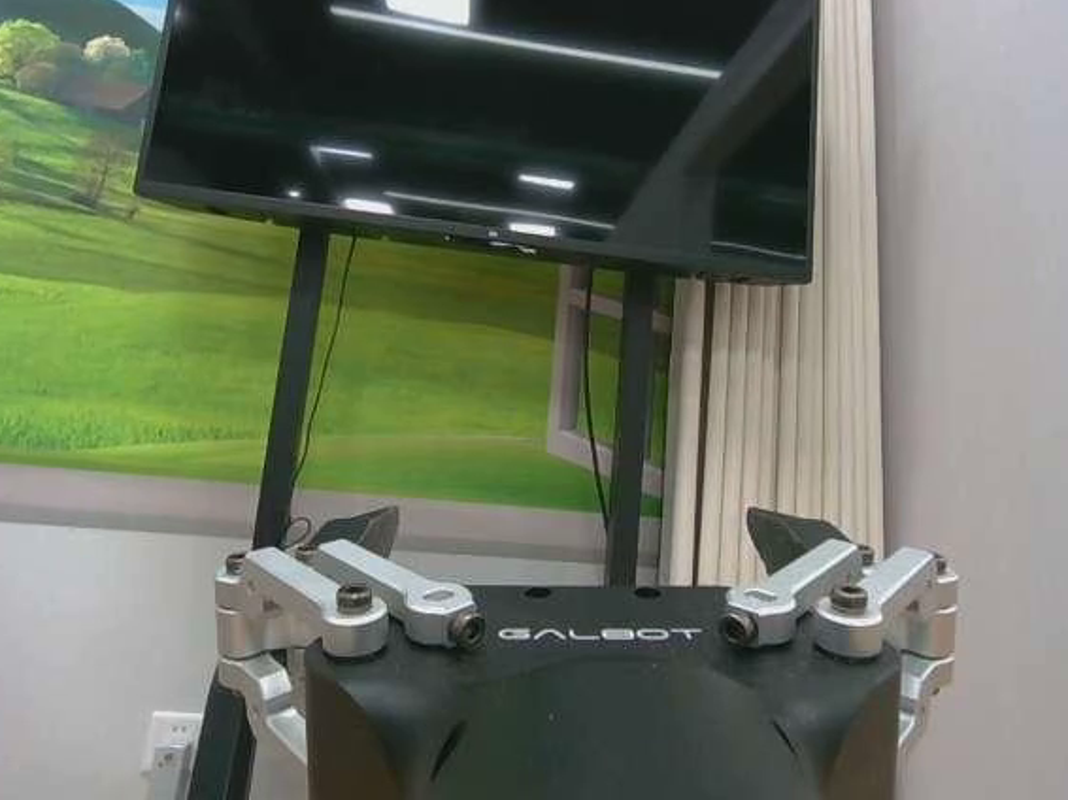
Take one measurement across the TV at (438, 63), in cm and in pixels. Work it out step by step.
Real size ≈ 93.9 cm
Edges: (165, 26), (813, 114)
Size in pixels = sqrt((813 - 165)^2 + (114 - 26)^2) = 654 px
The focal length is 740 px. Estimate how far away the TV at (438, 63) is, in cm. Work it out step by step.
Depth = focal length * real size / size in pixels = 740 * 93.9 / 654 = 106.2 cm
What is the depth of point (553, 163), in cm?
105.3
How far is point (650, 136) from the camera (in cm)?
108.3
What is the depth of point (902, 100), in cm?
129.8
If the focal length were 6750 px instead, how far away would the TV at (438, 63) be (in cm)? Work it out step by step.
Depth = focal length * real size / size in pixels = 6750 * 93.9 / 654 = 969.2 cm
